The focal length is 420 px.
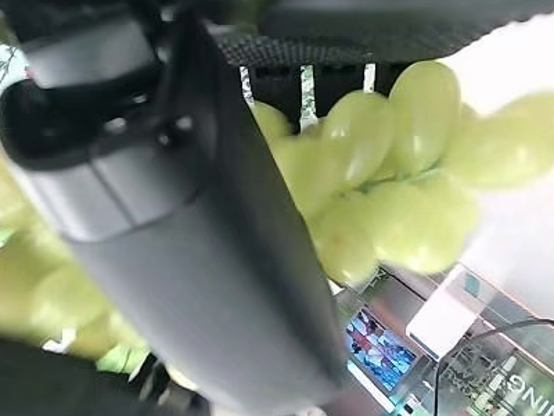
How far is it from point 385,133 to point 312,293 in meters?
0.052

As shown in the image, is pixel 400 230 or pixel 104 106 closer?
pixel 104 106

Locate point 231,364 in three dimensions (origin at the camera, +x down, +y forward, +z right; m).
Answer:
(0.026, 0.072, -0.008)

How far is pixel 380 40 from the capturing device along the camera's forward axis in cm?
6.5

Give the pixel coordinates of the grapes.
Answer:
[396, 182]

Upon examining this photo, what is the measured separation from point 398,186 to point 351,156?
0.051ft

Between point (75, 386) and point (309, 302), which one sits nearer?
point (309, 302)

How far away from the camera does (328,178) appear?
0.353 feet

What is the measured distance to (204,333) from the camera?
0.219 feet

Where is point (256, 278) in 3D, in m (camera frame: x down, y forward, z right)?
(0.010, 0.063, -0.003)

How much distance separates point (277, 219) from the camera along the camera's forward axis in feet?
0.213

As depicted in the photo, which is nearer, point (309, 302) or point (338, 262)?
point (309, 302)

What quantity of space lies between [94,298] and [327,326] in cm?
7.3

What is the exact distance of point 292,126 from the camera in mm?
125

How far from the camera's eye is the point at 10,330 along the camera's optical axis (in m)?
0.119

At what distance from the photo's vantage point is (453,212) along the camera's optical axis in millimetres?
112

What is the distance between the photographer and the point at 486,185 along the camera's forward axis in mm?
111
